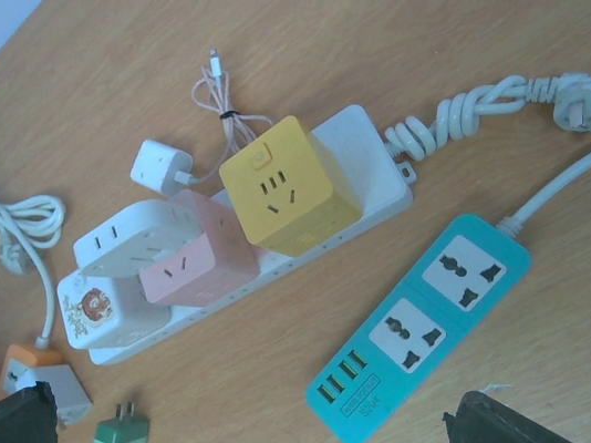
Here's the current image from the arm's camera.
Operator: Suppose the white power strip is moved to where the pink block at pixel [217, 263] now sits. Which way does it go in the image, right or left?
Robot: left
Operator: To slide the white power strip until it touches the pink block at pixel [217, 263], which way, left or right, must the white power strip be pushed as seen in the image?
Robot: left
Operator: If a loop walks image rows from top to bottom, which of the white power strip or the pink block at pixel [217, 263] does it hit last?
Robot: the pink block
